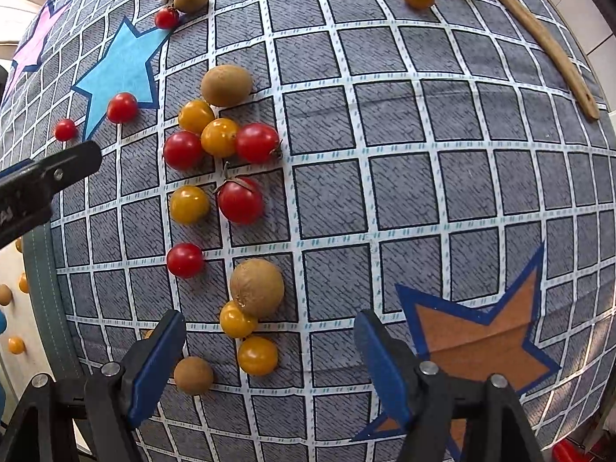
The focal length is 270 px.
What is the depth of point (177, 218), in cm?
13.8
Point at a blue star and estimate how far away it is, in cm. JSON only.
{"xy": [122, 69], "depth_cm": 16.3}
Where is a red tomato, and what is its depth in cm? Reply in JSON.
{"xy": [240, 198], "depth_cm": 12.6}
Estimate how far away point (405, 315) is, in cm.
12.5
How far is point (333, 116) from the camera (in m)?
0.129
